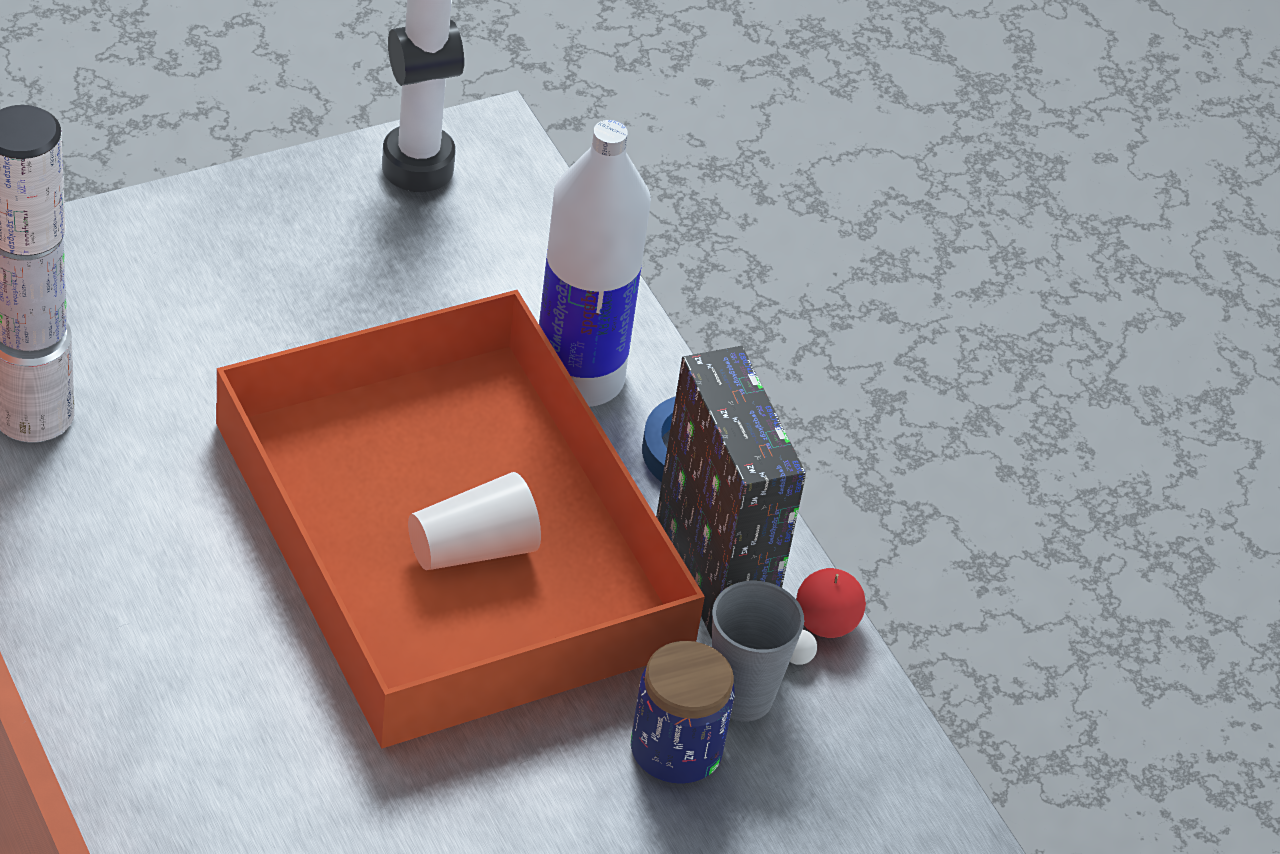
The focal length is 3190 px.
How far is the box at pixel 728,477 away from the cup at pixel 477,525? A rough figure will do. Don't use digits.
twenty-five centimetres
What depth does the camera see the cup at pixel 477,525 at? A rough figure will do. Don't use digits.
two hundred eighty-two centimetres
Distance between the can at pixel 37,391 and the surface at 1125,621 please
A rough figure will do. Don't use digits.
one hundred forty-nine centimetres
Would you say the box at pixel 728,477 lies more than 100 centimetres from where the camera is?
yes
